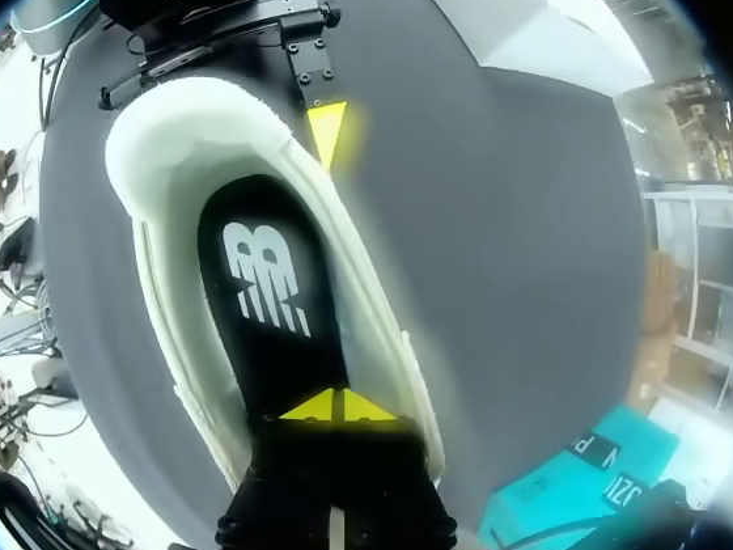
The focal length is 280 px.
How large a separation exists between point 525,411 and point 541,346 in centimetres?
6.8

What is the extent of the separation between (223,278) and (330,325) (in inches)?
2.08

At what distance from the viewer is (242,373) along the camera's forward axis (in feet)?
0.38

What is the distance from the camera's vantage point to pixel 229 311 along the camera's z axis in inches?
4.45

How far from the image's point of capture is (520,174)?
7.25 inches

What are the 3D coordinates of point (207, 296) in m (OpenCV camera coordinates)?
(-0.072, 0.009, 0.110)

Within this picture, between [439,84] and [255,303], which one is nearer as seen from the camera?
[255,303]

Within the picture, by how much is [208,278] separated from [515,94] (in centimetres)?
26.8

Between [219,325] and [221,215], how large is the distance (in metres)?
0.05

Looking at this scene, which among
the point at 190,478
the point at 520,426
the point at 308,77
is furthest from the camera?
the point at 520,426

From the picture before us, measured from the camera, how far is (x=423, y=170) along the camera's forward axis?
0.552ft

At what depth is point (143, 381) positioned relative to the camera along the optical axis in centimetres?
14.3

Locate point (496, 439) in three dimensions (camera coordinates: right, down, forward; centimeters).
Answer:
(12.7, 15.1, 20.6)

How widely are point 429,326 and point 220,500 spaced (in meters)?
0.24

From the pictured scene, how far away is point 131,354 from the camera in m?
0.14

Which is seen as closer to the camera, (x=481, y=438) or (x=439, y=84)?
(x=439, y=84)

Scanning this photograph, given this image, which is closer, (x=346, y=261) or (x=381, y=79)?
(x=346, y=261)

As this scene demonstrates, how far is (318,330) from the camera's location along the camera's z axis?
119 millimetres

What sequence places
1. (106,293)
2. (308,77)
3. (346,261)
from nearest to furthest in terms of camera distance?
(346,261) < (308,77) < (106,293)

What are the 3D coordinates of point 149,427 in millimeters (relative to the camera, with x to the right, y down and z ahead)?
(-172, 122, 145)

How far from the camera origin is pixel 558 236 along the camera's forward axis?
0.20 metres

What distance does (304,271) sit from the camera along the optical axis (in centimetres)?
11.7

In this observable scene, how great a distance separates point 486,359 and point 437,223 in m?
0.11
